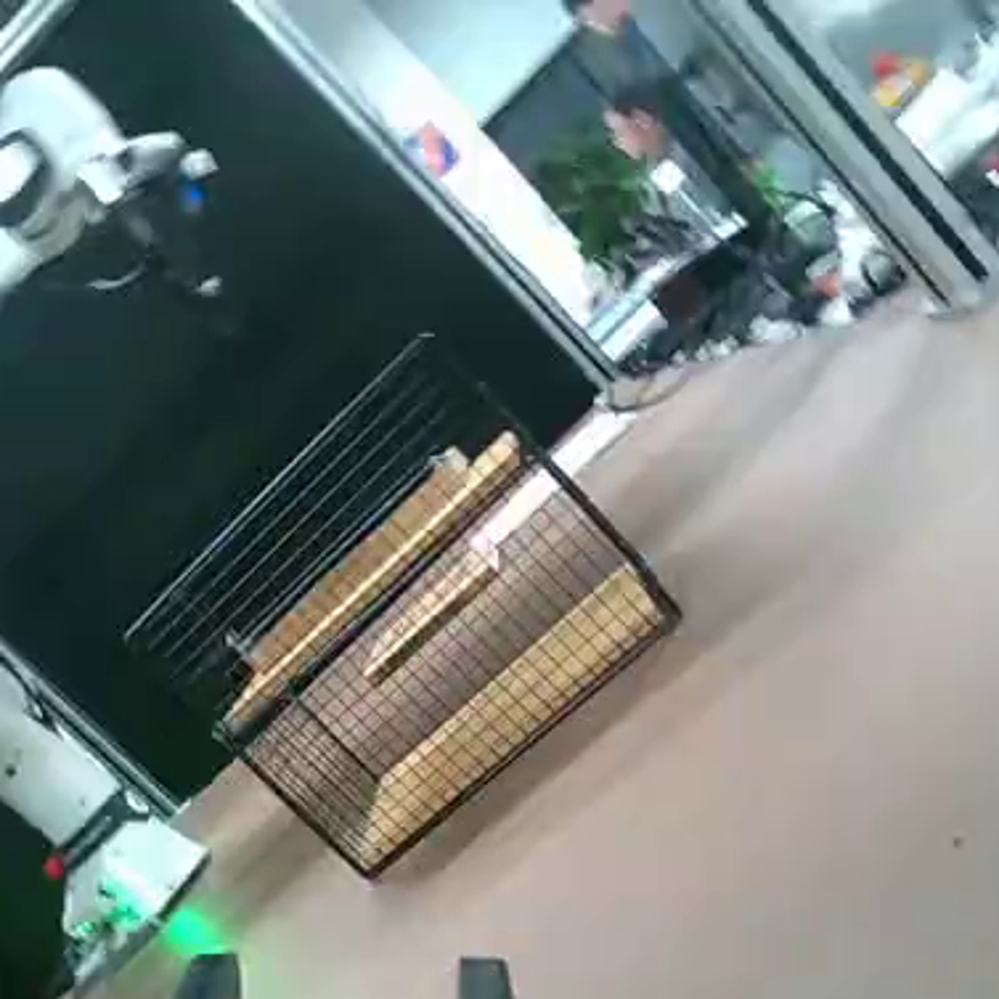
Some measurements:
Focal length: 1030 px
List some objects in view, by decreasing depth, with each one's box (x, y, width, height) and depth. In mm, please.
wooden block: [363, 564, 299, 300], 728 mm
wooden block: [246, 448, 223, 228], 726 mm
wooden block: [225, 435, 297, 291], 684 mm

